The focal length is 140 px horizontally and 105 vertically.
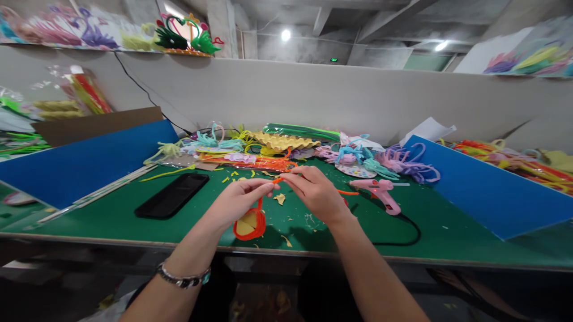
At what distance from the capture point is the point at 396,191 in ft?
1.393

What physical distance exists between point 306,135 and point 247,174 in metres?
0.310

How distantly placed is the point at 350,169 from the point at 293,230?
13.39 inches

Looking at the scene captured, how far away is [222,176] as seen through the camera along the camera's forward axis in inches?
17.35

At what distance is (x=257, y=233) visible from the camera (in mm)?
225

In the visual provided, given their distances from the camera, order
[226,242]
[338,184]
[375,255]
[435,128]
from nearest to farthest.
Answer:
1. [375,255]
2. [226,242]
3. [338,184]
4. [435,128]

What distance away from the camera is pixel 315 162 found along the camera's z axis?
1.829 ft

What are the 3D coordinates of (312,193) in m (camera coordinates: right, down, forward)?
(0.039, 0.058, 0.184)

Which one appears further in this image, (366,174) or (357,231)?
(366,174)

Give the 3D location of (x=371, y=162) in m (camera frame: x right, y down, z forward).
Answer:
(0.308, 0.009, 0.486)

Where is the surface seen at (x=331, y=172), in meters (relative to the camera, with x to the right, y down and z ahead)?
(0.170, 0.058, 0.489)

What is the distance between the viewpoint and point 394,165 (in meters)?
0.474

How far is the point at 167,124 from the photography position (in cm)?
53.7

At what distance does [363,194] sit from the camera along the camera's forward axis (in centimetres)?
40.1

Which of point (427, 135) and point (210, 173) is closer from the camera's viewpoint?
point (210, 173)

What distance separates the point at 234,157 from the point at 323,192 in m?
0.378

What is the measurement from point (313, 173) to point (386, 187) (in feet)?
0.805

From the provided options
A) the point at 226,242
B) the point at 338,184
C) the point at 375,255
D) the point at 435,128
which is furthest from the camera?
the point at 435,128

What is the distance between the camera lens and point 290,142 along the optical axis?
0.531 m

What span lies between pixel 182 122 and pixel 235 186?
2.234 feet

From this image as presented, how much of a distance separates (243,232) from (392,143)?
2.889ft

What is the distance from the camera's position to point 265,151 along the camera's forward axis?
549 millimetres

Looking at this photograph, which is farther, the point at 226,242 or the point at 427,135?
the point at 427,135
